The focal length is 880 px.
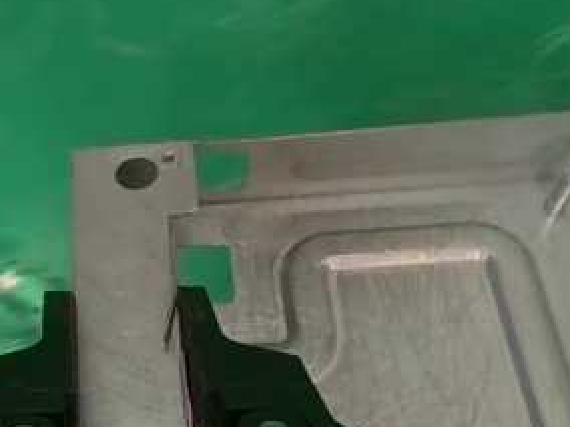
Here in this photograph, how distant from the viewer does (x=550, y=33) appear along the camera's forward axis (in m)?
0.266

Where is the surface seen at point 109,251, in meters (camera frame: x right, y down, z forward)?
(-0.033, 0.007, 0.161)

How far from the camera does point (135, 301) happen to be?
156 mm

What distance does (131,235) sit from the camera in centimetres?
16.4

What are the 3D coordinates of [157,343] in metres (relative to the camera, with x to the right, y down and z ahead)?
(-0.022, 0.023, 0.152)

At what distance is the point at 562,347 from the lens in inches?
8.28

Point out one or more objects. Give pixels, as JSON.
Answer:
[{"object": "shiny silver stamped metal plate", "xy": [420, 349]}]

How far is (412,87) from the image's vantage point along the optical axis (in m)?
0.267

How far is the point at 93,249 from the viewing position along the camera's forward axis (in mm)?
161

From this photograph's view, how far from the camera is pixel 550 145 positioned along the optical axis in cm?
22.6

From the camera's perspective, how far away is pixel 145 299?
15.6 cm
